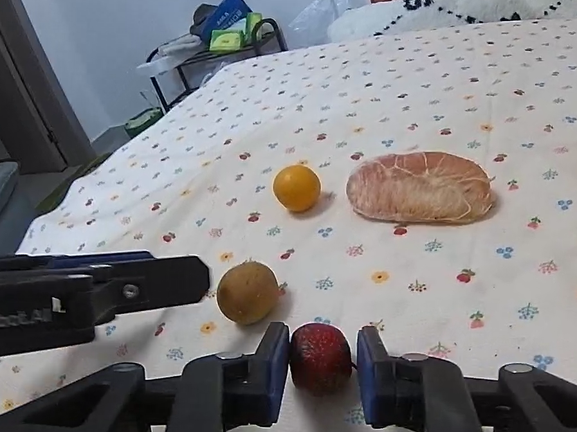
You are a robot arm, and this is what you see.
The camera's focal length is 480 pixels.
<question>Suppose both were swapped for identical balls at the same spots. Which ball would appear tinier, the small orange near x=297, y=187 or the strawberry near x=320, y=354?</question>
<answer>The small orange</answer>
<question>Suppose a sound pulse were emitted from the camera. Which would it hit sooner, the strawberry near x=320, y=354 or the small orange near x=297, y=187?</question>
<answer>The strawberry</answer>
